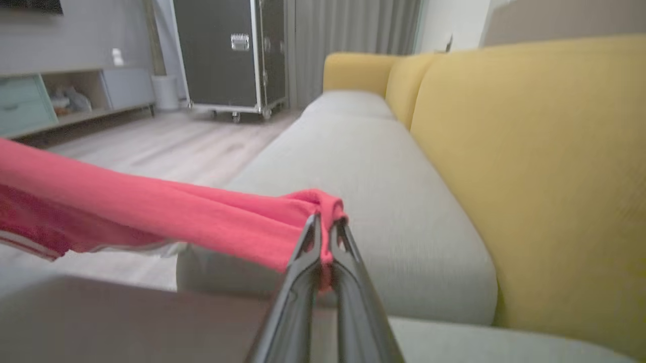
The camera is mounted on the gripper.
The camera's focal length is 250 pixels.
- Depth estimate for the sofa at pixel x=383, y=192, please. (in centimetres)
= 52.7
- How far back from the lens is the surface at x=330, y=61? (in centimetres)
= 230.8
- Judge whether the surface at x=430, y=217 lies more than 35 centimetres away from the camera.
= yes
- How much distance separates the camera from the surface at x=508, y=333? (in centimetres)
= 27.6
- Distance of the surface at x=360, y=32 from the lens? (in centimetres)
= 284.1
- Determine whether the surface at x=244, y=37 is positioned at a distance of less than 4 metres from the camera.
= yes
